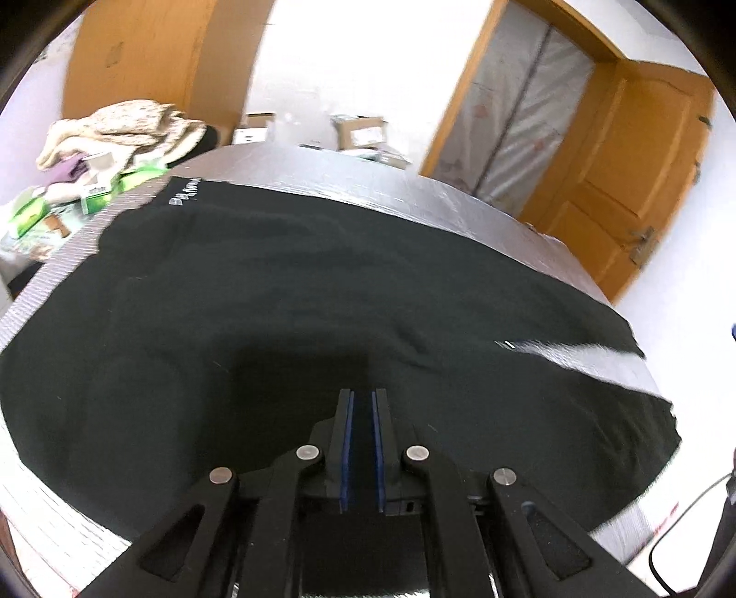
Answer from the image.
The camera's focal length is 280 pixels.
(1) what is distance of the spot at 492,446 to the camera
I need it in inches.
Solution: Somewhere near 5.8 inches.
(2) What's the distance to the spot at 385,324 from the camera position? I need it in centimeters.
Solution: 18.8 centimeters, roughly.
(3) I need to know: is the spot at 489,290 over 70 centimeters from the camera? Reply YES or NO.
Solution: NO.
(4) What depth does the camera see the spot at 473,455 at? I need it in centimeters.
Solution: That's 14.0 centimeters.
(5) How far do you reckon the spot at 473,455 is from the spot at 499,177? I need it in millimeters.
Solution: Straight line: 1871 millimeters.
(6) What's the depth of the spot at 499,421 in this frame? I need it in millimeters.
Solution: Maybe 160 millimeters.
